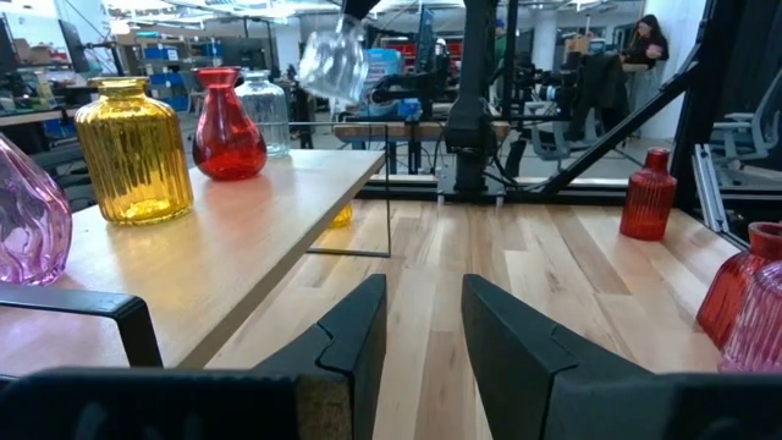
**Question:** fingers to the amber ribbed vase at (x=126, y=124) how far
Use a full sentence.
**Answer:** From the end effector fingertips to the amber ribbed vase at (x=126, y=124) it is 23.9 cm.

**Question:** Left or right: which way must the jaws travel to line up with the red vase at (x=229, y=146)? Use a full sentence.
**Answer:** Measured against the claw, the red vase at (x=229, y=146) lies left.

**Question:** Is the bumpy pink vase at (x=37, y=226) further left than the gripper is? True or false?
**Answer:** True

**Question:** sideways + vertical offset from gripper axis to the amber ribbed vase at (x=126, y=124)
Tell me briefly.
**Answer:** Shift 17.9 cm left and 3.0 cm up.

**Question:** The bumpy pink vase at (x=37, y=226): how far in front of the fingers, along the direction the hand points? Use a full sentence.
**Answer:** Ignoring sideways offset, the bumpy pink vase at (x=37, y=226) is ahead of the fingertips along the gripper's pointing direction by 7.7 cm.

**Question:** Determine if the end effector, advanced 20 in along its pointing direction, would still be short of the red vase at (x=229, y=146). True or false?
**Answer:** False

